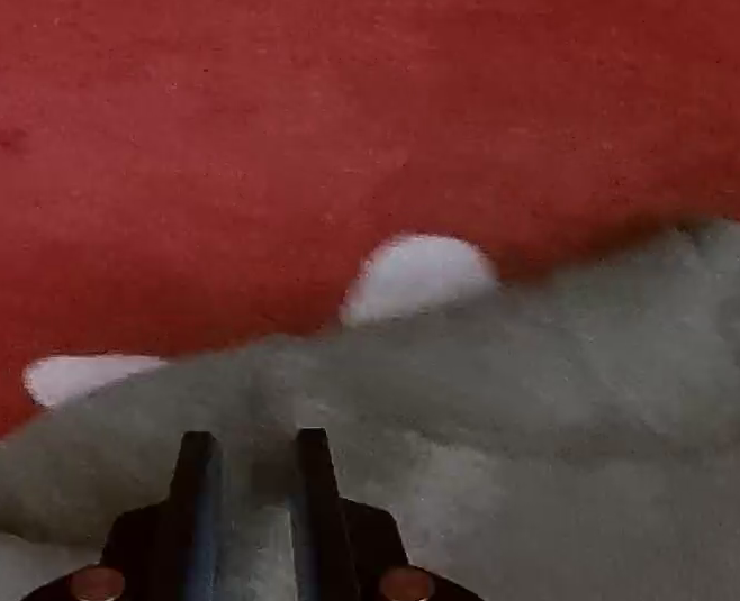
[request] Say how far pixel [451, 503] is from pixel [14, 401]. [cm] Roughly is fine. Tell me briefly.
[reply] Best guess: 12 cm.
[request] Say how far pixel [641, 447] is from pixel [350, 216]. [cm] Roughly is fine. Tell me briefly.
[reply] Best guess: 9 cm.
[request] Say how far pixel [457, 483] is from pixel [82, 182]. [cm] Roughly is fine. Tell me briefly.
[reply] Best guess: 11 cm.
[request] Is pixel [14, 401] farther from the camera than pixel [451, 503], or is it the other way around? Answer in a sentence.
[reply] That would be pixel [14, 401].
